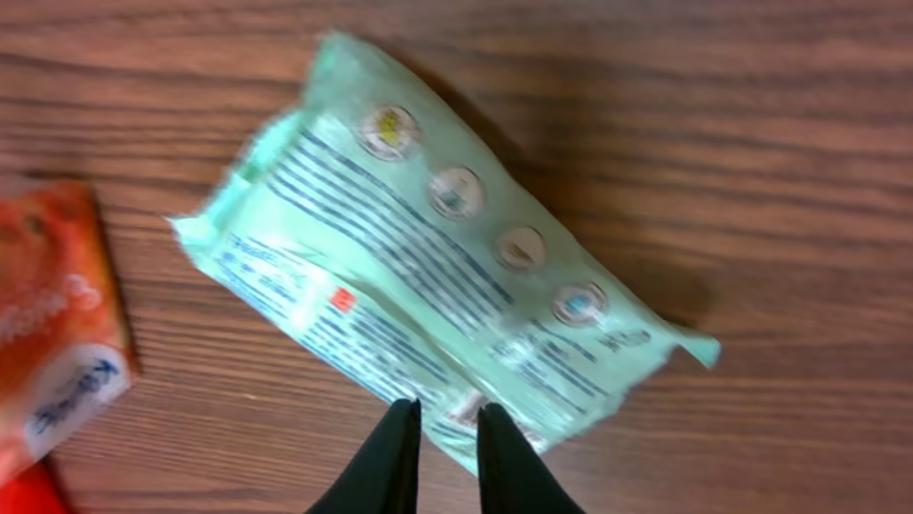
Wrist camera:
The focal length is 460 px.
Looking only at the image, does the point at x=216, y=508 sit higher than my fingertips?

no

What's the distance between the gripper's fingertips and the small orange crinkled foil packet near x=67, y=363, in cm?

12.5

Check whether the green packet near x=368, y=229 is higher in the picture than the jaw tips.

yes

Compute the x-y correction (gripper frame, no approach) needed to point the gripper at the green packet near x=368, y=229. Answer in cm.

left by 2.0, then up by 3.1

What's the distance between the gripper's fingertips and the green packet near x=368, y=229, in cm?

4.8

